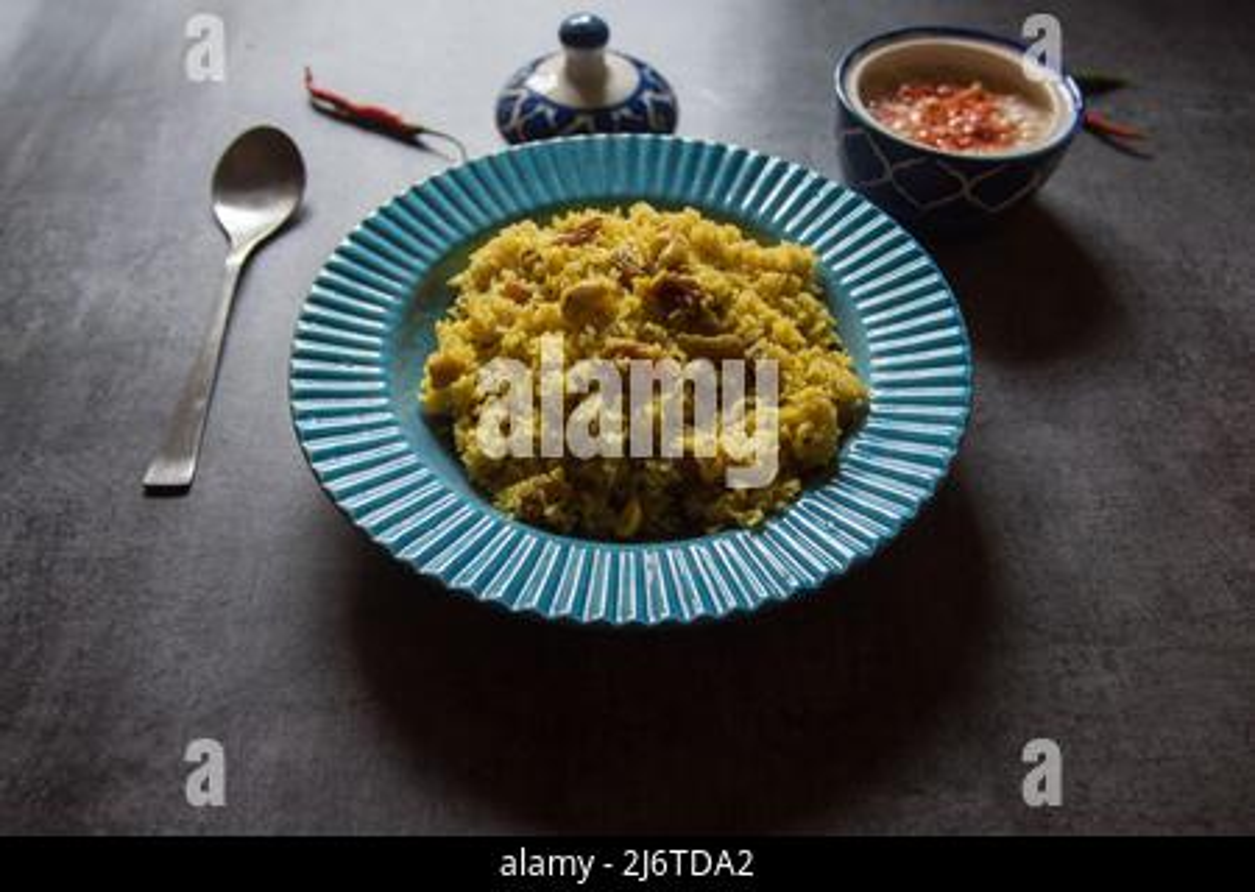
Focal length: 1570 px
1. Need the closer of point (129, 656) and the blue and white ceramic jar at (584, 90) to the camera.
Point (129, 656) is the nearer one.
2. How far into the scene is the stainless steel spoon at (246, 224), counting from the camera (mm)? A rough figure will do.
The depth is 686 mm.
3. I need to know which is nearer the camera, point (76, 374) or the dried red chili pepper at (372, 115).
Going with point (76, 374).
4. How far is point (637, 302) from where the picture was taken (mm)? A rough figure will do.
It's 591 mm away.
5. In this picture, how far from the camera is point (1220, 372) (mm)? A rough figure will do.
It's roughly 637 mm from the lens.
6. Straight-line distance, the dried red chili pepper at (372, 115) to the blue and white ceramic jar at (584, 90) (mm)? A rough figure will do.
The distance is about 117 mm.
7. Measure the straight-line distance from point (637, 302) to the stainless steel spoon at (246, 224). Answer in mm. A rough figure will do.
approx 200 mm
